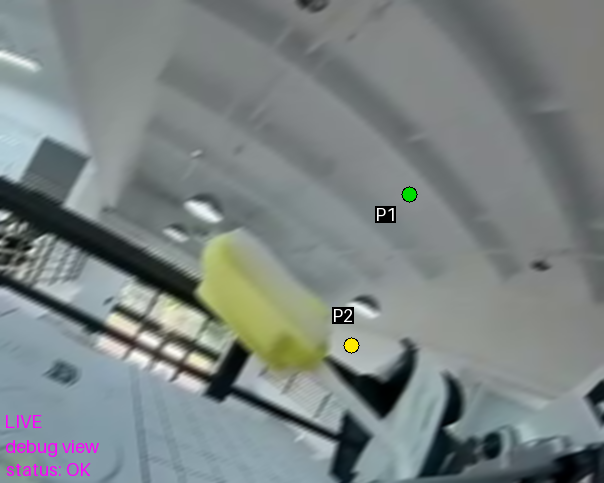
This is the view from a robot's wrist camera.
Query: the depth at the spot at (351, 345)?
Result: Roughly 6.56 metres.
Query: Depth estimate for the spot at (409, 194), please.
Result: Roughly 4.55 metres.
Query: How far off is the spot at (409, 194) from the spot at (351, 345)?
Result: Roughly 3.37 metres.
